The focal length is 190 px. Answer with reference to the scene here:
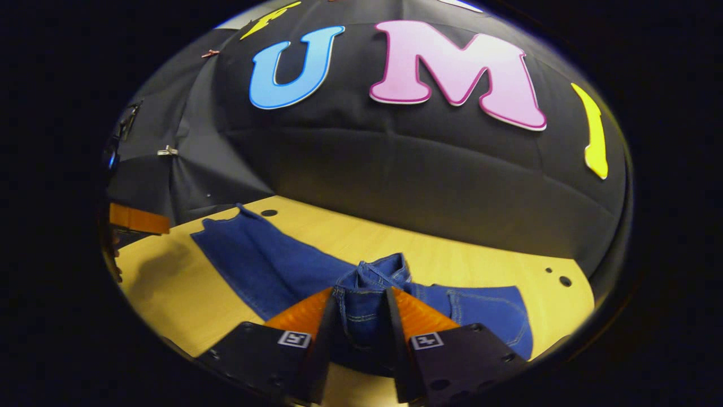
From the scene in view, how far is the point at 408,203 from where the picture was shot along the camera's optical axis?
0.419m

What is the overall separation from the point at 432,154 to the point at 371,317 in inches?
12.87

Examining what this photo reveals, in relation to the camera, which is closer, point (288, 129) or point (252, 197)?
point (288, 129)

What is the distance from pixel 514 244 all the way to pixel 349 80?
587 mm

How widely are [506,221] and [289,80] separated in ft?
2.133

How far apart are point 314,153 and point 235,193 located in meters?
0.417

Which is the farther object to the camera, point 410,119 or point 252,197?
point 252,197

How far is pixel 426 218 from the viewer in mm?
424

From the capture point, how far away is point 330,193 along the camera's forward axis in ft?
1.637

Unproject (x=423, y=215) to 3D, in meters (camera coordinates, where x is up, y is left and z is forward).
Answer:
(-0.021, -0.148, 0.422)

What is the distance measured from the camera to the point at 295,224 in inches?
17.70

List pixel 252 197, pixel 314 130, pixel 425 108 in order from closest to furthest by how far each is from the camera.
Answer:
pixel 425 108
pixel 314 130
pixel 252 197

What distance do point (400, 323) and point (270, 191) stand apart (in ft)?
2.196

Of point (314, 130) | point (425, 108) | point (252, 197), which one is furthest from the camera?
point (252, 197)

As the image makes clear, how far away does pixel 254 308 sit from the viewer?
174mm

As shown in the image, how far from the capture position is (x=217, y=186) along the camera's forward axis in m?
0.545

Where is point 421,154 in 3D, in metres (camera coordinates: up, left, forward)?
(0.122, -0.116, 0.332)

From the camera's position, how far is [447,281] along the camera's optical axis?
0.917 feet

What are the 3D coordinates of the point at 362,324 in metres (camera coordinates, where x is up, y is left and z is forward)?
(-0.103, 0.000, 0.114)

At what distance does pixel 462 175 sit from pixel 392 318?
0.332m

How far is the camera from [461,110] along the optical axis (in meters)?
0.249

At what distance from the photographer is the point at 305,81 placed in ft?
1.007

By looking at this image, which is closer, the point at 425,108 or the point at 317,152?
the point at 425,108
